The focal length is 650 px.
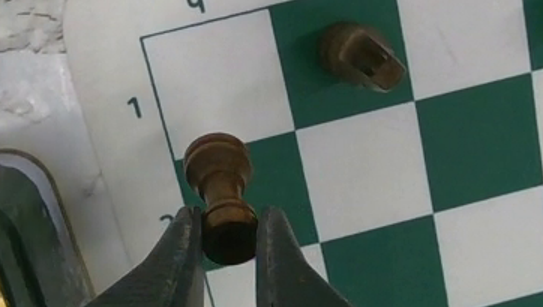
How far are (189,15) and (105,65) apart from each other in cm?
2.8

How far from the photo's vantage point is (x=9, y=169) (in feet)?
0.571

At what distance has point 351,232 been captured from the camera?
205 mm

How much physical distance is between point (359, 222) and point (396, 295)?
0.095 feet

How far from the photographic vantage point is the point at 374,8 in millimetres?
189

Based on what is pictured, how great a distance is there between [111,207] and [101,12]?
58mm

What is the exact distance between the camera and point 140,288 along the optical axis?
9.5 cm

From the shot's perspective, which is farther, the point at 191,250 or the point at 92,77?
the point at 92,77

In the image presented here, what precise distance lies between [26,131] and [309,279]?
12.1 cm

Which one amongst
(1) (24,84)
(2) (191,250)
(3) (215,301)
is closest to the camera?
(2) (191,250)

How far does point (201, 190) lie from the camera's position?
0.157 meters

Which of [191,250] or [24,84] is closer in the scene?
[191,250]

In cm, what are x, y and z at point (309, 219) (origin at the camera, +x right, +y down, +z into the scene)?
(1.2, 2.0, 20.3)

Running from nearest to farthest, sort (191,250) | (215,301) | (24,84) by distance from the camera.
(191,250)
(24,84)
(215,301)

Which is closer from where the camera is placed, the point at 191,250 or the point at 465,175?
the point at 191,250

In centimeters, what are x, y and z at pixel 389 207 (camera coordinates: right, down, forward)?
(3.7, 1.7, 20.4)

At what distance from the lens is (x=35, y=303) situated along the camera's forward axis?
0.497ft

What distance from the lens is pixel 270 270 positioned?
0.103m

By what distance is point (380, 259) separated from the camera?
0.209 metres

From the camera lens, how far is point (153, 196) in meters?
0.197

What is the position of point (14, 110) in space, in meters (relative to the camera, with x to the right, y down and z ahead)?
(-0.075, -0.013, 0.187)

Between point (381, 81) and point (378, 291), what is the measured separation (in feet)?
0.267

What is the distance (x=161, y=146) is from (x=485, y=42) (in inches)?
4.00
